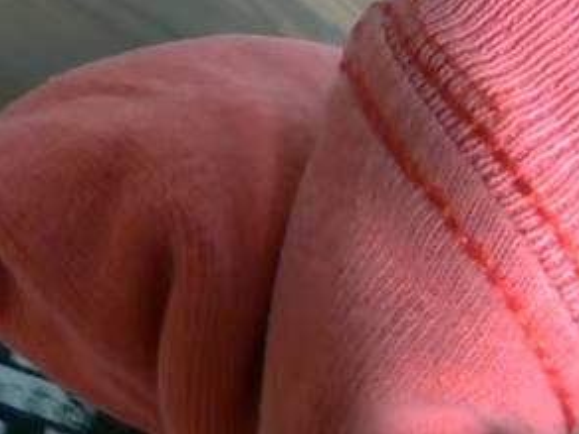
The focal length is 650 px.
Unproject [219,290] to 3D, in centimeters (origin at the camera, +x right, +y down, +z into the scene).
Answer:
(-0.8, 0.8, 7.3)

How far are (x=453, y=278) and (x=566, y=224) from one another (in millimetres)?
13

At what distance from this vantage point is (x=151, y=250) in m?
0.075

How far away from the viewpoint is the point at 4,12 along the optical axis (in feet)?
0.912

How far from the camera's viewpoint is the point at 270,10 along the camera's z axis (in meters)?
0.347

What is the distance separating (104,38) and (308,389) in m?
0.266

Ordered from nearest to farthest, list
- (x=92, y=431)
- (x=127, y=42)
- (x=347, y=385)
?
(x=347, y=385)
(x=92, y=431)
(x=127, y=42)

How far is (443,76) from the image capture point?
6.3 centimetres

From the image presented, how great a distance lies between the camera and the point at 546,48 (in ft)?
0.207

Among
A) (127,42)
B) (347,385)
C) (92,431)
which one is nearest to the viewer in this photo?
(347,385)

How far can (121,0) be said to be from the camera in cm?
30.6

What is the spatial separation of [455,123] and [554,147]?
0.034 feet

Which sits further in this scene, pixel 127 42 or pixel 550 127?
pixel 127 42

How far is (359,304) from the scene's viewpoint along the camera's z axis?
0.207ft

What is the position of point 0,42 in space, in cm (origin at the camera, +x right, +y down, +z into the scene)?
(-11.8, -7.1, 27.3)

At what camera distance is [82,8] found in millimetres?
295

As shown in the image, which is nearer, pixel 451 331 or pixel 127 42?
pixel 451 331

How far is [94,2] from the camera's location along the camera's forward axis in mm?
299

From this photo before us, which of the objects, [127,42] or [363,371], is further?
[127,42]

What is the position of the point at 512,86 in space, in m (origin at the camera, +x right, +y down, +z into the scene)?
(0.022, -0.013, 0.062)

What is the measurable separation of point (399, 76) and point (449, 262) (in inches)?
0.76
